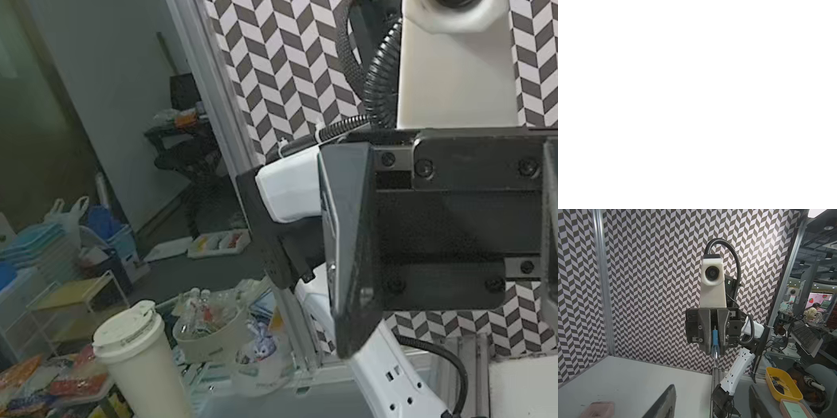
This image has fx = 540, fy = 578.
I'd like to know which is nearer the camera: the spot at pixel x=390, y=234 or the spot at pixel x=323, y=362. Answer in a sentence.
From the camera's viewpoint, the closer of the spot at pixel x=390, y=234 and the spot at pixel x=323, y=362 is the spot at pixel x=390, y=234.
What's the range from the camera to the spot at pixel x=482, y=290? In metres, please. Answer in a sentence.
From where the picture was taken, the spot at pixel x=482, y=290 is about 0.20 meters away.
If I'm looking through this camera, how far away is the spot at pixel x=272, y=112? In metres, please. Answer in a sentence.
The spot at pixel x=272, y=112 is at a depth of 0.75 meters.
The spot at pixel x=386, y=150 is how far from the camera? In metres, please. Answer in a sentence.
The distance from the camera to the spot at pixel x=386, y=150 is 0.20 meters.
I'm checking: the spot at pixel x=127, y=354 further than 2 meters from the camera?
nope
